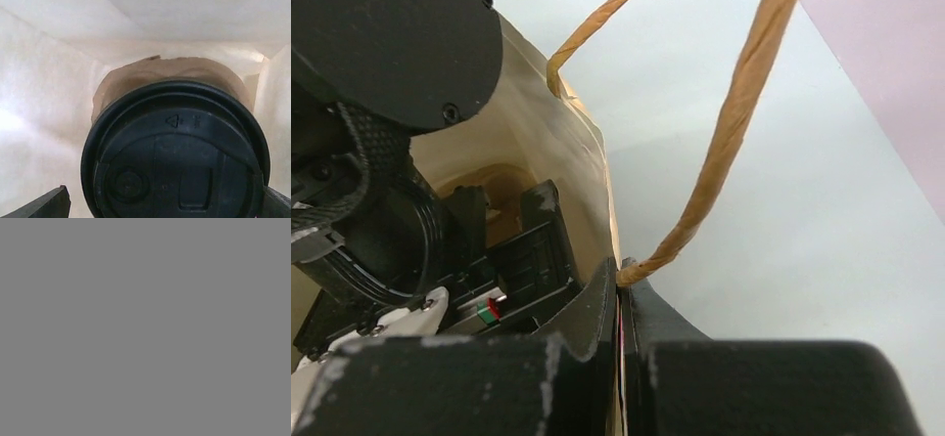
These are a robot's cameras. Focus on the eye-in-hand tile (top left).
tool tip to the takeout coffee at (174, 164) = 24 mm
